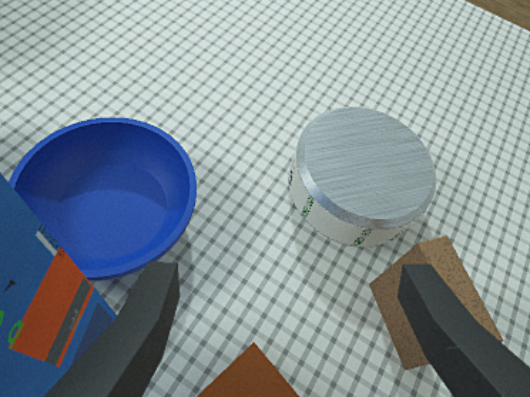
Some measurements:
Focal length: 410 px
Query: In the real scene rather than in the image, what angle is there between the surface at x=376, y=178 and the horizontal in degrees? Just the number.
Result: 0
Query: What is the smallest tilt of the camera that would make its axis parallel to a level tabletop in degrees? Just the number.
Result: 62
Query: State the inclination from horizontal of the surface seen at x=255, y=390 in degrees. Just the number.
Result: 0
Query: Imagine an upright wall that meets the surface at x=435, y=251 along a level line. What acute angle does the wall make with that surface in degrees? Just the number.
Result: 89
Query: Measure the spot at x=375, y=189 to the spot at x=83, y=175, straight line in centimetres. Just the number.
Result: 16.7
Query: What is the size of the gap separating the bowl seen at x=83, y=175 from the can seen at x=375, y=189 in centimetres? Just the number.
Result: 5.7
